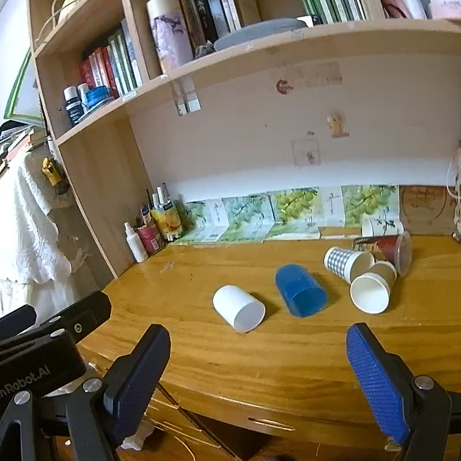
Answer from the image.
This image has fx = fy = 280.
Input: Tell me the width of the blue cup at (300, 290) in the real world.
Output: 6.9 cm
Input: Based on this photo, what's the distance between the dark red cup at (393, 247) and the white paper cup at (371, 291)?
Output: 10.4 cm
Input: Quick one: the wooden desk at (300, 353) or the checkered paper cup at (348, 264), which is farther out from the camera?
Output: The checkered paper cup
